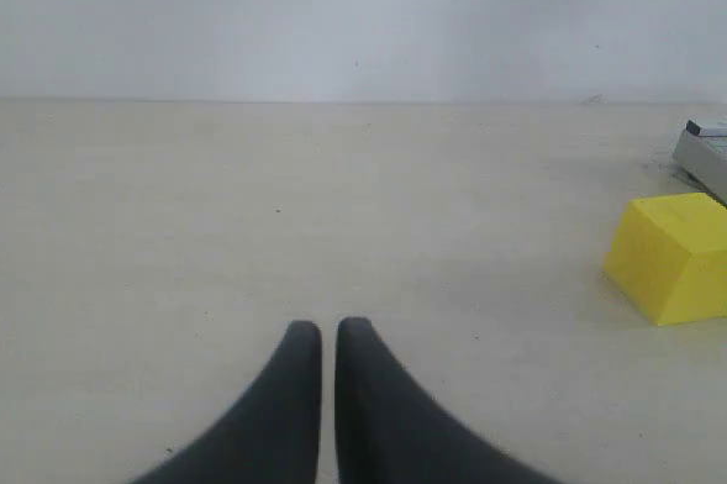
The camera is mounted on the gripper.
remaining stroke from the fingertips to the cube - 24 cm.
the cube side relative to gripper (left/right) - Right.
